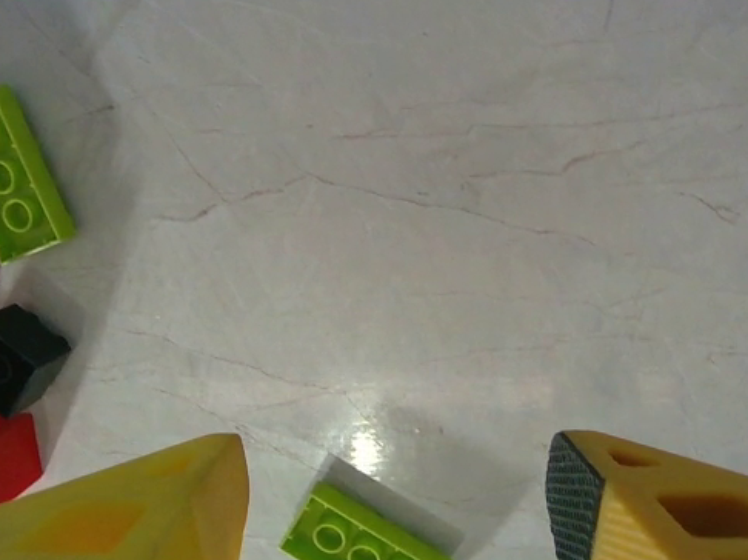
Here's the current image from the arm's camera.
Which of the green lego seen at (3, 170) or the lime-green lego seen at (365, 551) has the larger y coordinate if y increases upward in the image?
[A] the lime-green lego
[B] the green lego
B
Suppose the green lego seen at (3, 170) is moved to where the lime-green lego seen at (365, 551) now sits. Which way does it go in the image, left or right?
[A] right
[B] left
A
Sweeping the lime-green lego seen at (365, 551) farther from the green lego seen at (3, 170): fingers go on which side of the lime-green lego seen at (365, 551), left or right, in the camera view?
[A] right
[B] left
B
